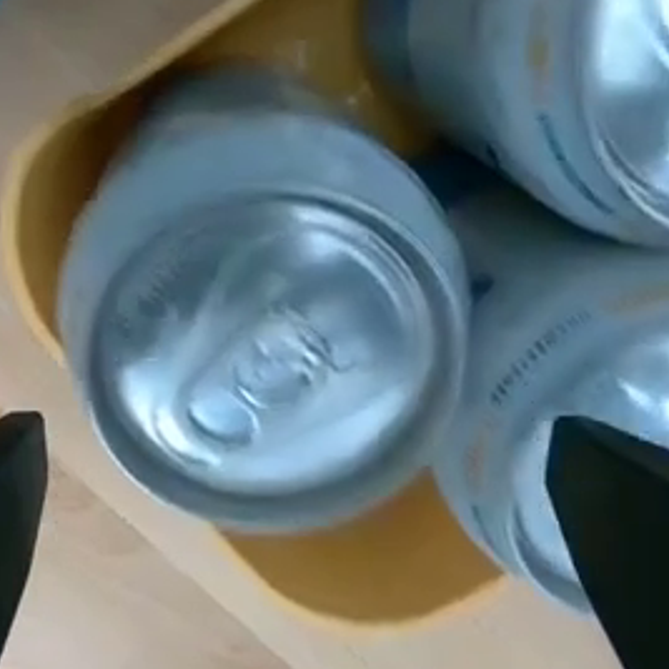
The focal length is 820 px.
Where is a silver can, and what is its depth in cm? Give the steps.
Location: (269, 321)
Edges: (156, 495), (374, 138)
Apparent size = √((374 − 156)² + (495 − 138)²) = 418 px
Physical size ≈ 6.3 cm
Distance from the camera = focal length × physical size / apparent size = 820 × 6.3 / 418 = 12.4 cm
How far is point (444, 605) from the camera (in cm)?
19.0
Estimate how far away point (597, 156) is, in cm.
11.0
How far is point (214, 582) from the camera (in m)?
0.285
